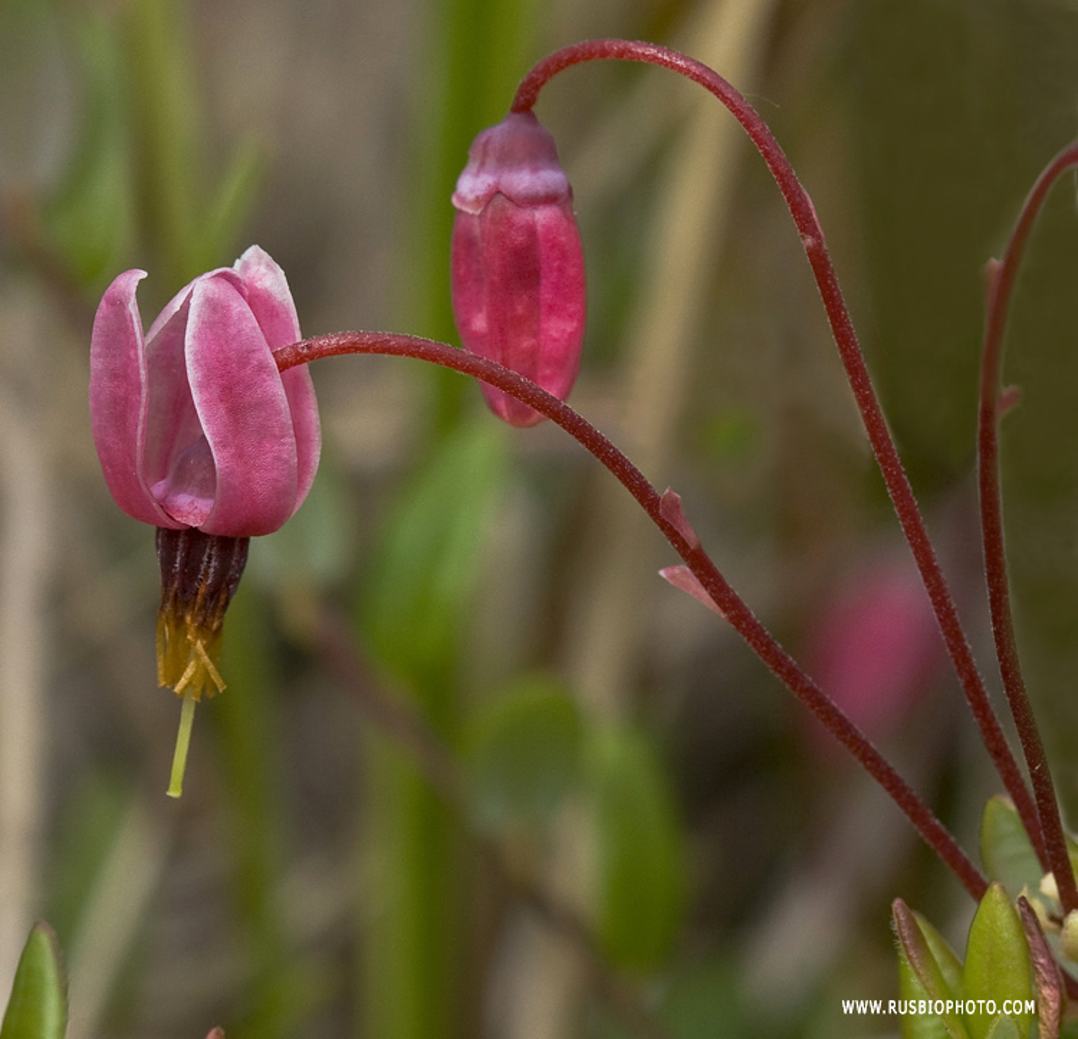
### How distant is the brown stem at (x=851, y=368) from the blurred pink bud at (x=519, y=262)?
0.4 inches.

### what is distance of the open pink flower at (x=204, y=404) to the camera
2.0 inches.

### If I'm looking through this camera, how far away is the blurred pink bud at (x=519, y=262)?
2.2 inches.

